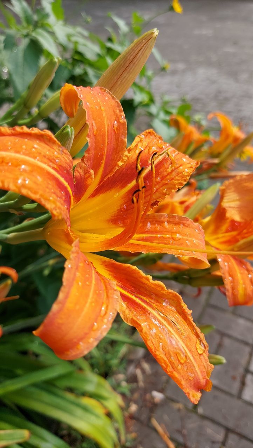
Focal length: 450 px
Can you estimate how far the stamen at column 152, row 185 is from the pointed lily bud at column 110, row 82 in centimeters? Round it. Leave out the unit. 5
Estimate the distance from the camera to the pointed lily bud at column 110, row 82. In centimeters, please. Round it. Leave out the unit. 21
Does the pointed lily bud at column 110, row 82 have a width larger than 3.2 cm? nope
